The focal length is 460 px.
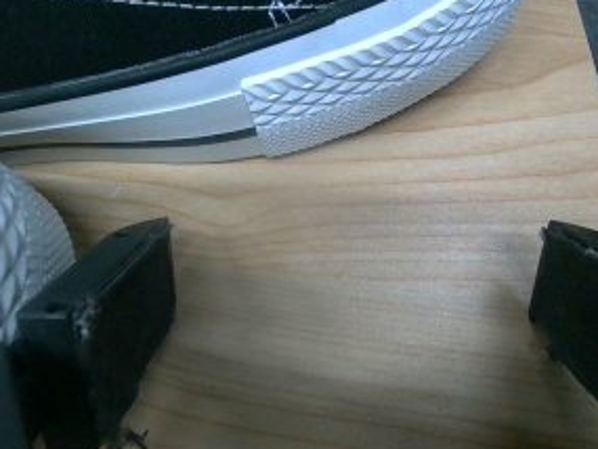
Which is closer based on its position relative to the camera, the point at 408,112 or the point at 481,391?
the point at 481,391

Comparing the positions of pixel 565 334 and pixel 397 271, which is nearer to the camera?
pixel 565 334

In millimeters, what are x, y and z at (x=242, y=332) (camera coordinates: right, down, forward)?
(-12, 23, 99)

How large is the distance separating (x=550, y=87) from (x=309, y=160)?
0.244ft

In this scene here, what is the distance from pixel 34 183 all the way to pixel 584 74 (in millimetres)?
156

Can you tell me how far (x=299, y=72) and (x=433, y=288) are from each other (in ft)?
0.183

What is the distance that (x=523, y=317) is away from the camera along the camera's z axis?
0.324ft

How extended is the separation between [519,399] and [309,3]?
3.62 inches

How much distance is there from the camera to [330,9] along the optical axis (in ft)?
0.308

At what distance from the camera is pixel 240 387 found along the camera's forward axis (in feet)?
0.307

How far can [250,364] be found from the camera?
9.6 cm

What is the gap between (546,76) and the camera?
132 mm

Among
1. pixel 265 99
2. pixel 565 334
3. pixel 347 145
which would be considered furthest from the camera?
pixel 347 145

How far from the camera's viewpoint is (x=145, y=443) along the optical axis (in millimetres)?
89

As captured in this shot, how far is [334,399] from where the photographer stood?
9.2 cm

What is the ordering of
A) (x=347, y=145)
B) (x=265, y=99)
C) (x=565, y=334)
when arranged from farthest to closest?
(x=347, y=145), (x=265, y=99), (x=565, y=334)

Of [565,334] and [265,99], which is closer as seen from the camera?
[565,334]

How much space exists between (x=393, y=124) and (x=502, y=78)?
3.8cm

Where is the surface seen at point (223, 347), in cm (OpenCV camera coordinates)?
(-1.6, 2.6, 9.7)

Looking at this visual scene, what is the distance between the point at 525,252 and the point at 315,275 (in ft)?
0.163

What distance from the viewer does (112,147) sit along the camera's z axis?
0.373 feet

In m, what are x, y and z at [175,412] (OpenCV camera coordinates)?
(-0.025, 0.038, 0.092)

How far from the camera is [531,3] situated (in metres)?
0.147
